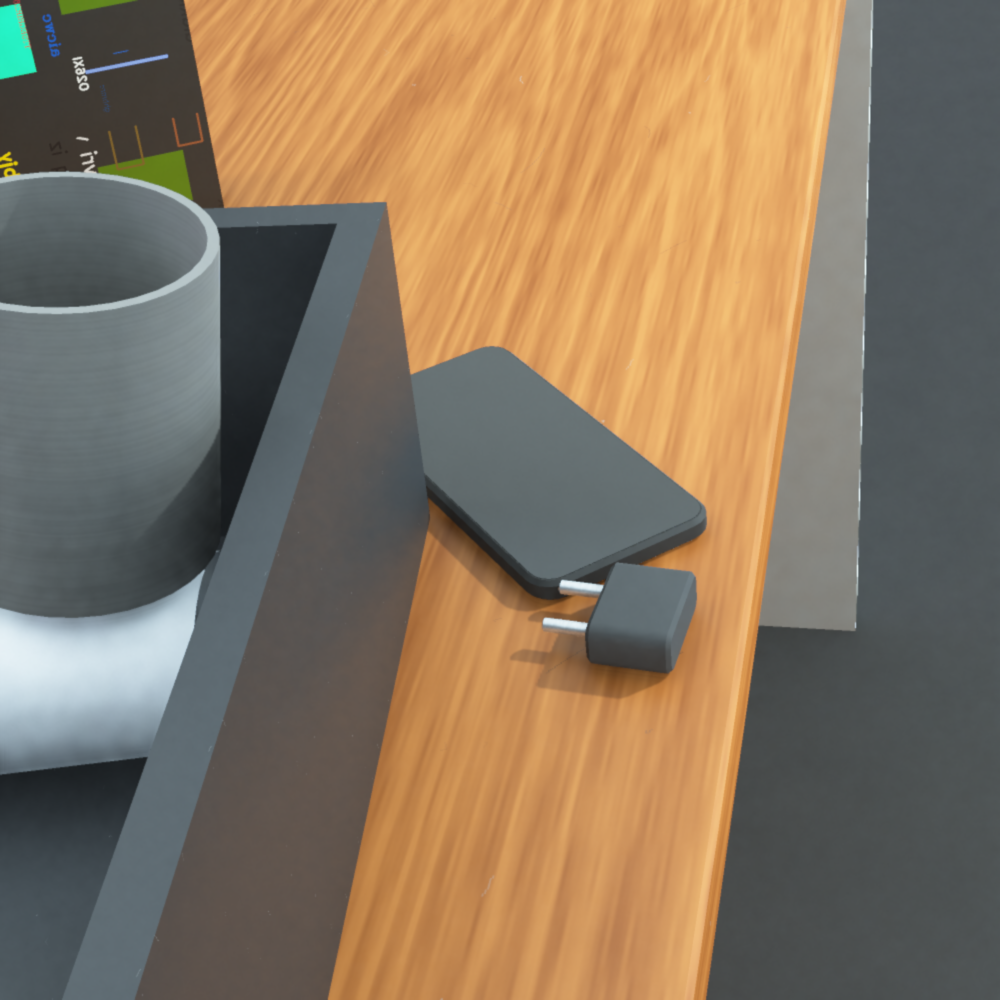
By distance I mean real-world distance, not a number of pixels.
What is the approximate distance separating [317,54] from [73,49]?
23.5 cm

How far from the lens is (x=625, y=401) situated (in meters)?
0.692

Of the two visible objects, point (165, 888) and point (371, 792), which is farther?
point (371, 792)

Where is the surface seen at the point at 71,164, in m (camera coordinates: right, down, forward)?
(-0.183, -0.143, 0.802)

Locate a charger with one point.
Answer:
(633,617)

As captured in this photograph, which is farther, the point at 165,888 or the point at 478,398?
the point at 478,398

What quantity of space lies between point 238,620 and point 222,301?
0.195m

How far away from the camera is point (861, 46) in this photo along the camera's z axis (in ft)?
3.977

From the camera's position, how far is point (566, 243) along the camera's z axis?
2.610ft

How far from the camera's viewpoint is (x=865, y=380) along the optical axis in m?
1.789

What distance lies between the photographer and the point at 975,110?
2.247m

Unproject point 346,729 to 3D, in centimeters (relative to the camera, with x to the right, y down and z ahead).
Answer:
(-4.1, 6.2, 50.5)

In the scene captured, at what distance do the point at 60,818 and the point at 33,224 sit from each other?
0.168 meters

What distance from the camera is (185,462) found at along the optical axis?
485 mm

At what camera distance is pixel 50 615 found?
0.491 metres

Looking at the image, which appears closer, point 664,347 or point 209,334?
point 209,334

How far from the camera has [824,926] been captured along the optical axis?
1.253 metres

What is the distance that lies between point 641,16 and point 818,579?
23.63 inches
